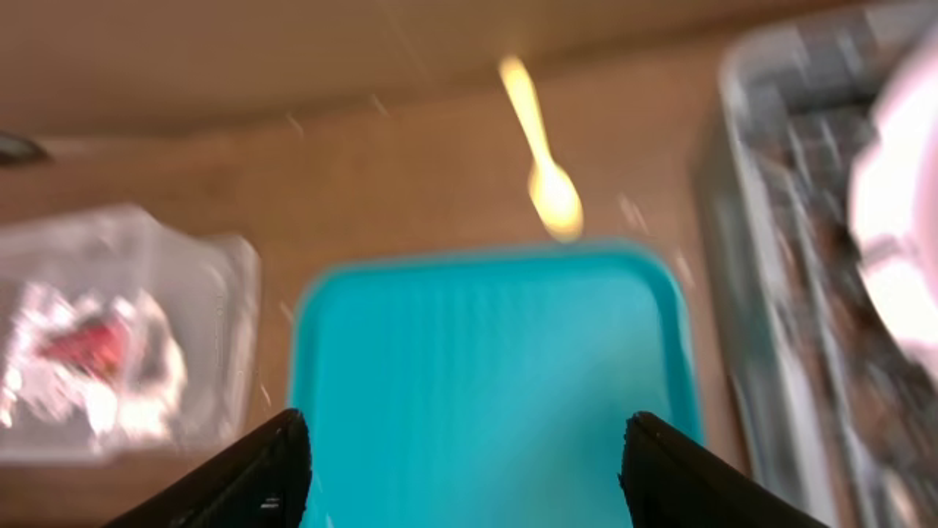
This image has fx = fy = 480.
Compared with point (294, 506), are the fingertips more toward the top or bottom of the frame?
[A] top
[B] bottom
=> [A]
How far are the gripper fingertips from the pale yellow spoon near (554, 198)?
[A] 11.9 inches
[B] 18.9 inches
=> [A]
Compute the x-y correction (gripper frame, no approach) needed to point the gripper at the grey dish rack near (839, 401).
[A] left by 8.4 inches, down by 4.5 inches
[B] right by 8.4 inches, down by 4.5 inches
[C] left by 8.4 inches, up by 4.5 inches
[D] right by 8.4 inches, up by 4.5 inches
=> [B]
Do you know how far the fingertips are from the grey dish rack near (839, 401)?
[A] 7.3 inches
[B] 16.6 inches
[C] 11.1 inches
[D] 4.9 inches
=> [C]
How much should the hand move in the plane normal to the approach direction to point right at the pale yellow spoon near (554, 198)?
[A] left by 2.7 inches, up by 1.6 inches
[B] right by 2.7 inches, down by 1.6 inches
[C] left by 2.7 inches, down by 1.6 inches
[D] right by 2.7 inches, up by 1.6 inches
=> [B]
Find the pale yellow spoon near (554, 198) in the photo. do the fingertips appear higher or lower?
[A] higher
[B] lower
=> [B]
